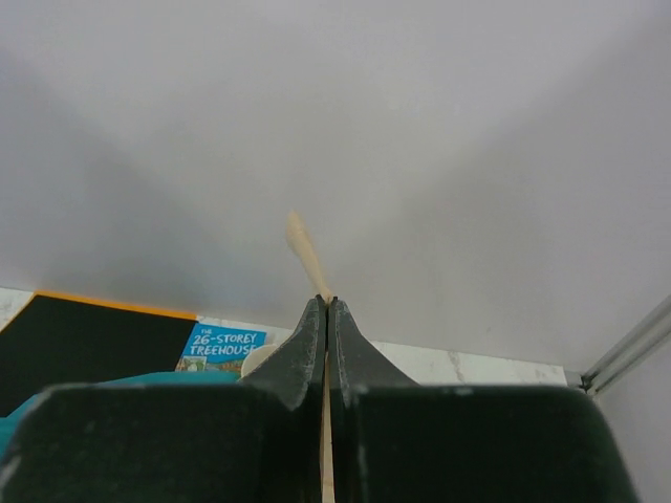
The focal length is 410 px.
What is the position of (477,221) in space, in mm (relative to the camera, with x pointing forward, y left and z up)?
(514, -181, 39)

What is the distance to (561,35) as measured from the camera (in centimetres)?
35.4

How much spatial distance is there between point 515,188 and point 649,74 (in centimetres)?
15.5

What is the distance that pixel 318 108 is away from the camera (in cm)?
43.3

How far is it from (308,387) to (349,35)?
14.86 inches

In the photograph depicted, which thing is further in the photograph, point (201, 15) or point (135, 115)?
point (135, 115)

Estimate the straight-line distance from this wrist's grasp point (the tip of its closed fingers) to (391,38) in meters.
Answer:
0.318

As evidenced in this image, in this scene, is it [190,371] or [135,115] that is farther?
[190,371]

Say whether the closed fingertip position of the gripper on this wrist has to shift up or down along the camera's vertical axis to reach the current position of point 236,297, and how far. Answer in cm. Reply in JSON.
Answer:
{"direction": "down", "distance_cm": 5.5}

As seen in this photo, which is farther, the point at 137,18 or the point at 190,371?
the point at 190,371

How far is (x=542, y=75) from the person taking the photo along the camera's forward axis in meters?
0.380

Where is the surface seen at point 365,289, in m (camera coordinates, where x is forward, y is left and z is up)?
(0.638, -0.049, -0.058)

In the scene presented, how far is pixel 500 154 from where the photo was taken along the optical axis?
0.444 metres

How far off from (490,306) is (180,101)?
51.2 cm

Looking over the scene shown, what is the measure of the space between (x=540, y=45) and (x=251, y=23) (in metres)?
0.264

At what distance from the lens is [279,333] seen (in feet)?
2.406

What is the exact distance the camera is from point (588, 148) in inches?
16.74

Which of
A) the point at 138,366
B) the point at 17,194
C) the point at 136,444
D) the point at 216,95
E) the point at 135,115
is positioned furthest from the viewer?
the point at 138,366

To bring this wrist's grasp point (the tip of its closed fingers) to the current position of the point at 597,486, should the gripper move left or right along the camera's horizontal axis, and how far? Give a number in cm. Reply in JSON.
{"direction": "right", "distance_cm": 2.1}

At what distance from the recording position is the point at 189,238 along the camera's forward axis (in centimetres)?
60.5

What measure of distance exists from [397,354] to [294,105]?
18.41 inches

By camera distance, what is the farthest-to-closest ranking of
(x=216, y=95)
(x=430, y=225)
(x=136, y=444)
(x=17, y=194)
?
(x=17, y=194), (x=430, y=225), (x=216, y=95), (x=136, y=444)

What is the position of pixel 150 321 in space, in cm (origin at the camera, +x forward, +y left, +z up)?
(72.8, 32.7, -12.3)

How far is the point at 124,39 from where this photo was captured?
40.5 centimetres

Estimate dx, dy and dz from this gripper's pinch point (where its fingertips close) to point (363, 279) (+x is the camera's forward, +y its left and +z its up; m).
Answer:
(0.471, -0.047, -0.020)

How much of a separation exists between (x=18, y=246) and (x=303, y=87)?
578 millimetres

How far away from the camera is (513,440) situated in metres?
0.032
